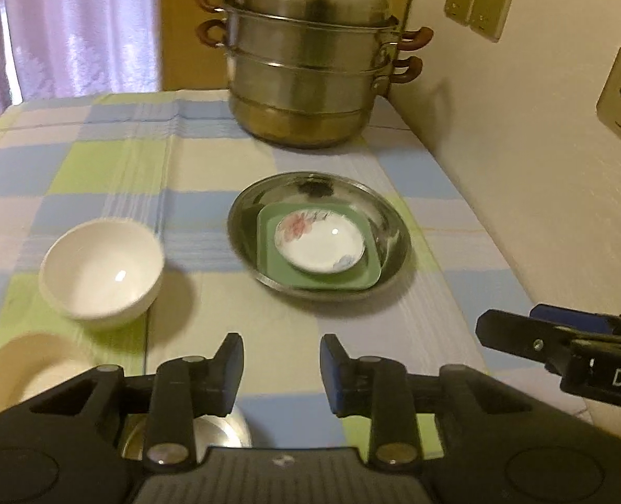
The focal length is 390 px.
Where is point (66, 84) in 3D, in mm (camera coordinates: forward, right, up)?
(1379, -1081, 756)

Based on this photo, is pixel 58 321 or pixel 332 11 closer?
pixel 58 321

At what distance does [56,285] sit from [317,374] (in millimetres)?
269

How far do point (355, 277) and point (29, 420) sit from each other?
1.324 feet

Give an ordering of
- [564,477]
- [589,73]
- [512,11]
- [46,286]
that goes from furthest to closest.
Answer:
[512,11] > [589,73] > [46,286] > [564,477]

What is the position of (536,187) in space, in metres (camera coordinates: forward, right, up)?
(0.459, 0.306, 0.086)

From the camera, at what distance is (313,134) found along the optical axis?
1.968 feet

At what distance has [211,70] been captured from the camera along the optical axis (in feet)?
2.401

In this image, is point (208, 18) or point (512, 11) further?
point (208, 18)

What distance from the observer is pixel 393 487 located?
0.053 meters

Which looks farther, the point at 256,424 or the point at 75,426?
the point at 256,424

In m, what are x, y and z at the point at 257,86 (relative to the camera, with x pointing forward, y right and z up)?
(0.555, -0.078, 0.252)

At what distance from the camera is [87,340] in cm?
33.7

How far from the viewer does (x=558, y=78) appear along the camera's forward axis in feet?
1.267

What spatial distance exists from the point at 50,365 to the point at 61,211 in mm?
241

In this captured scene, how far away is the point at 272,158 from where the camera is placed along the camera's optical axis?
603mm

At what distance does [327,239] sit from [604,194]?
0.344 metres

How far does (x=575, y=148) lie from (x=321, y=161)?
388 millimetres

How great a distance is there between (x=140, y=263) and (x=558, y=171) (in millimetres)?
503

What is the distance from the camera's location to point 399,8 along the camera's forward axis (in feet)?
2.323

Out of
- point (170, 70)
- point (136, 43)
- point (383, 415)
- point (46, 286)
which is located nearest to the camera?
point (383, 415)

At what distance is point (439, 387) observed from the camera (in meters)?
0.090

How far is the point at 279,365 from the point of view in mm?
358
